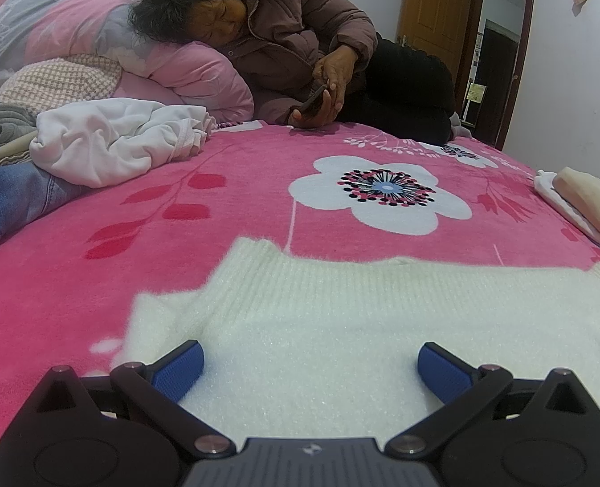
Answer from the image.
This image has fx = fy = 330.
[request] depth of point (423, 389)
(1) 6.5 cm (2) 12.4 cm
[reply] 2
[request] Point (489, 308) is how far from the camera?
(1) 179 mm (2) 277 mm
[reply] 1
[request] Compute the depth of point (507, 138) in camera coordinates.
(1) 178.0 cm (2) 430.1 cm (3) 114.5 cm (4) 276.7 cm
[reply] 1
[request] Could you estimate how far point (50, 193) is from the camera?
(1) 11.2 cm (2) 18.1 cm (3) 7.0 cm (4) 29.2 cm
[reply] 4
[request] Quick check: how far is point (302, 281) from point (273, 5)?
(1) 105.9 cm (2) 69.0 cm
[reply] 2
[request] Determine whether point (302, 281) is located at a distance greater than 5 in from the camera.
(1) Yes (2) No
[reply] 1
